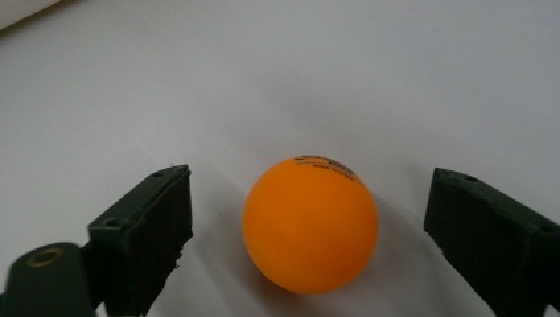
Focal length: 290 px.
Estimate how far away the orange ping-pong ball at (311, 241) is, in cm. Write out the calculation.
True size ≈ 3.8 cm
Edges: (311, 156), (311, 292)
Apparent size = 292 - 156 = 136 px
Distance from the camera = focal length * true size / apparent size = 290 * 3.8 / 136 = 8.1 cm
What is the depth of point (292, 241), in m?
0.075
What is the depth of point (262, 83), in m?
0.140
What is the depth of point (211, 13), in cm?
16.7
